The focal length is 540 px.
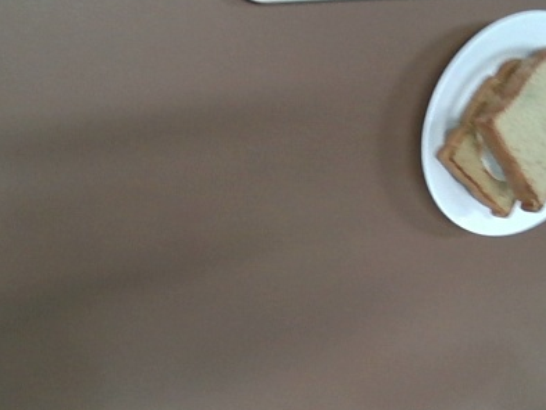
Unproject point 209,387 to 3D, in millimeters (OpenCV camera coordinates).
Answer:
(-65, 187, 545)

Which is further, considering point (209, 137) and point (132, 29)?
point (209, 137)

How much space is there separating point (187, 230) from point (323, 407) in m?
0.272

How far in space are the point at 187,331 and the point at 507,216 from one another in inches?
13.62

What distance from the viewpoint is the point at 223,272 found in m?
0.510

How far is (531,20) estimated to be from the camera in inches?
19.32

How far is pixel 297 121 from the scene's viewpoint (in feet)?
1.594

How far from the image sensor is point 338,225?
532 mm

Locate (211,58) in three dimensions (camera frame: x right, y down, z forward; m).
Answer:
(-0.050, -0.120, 0.446)

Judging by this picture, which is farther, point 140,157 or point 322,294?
point 322,294

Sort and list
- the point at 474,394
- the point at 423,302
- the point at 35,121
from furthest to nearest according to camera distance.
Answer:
the point at 474,394
the point at 423,302
the point at 35,121

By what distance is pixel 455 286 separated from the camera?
1.982 feet

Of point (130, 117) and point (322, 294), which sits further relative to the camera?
point (322, 294)

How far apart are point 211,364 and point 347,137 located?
0.262m

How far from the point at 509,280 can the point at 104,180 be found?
470mm

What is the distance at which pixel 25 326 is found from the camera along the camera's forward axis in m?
0.469

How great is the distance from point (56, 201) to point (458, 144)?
362 mm

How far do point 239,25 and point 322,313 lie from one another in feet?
0.970

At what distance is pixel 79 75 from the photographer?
421 millimetres

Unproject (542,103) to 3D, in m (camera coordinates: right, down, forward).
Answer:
(0.250, -0.094, 0.493)

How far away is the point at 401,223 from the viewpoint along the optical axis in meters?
0.555

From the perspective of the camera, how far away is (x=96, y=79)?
426 millimetres

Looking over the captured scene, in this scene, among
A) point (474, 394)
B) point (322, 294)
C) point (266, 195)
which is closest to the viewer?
point (266, 195)
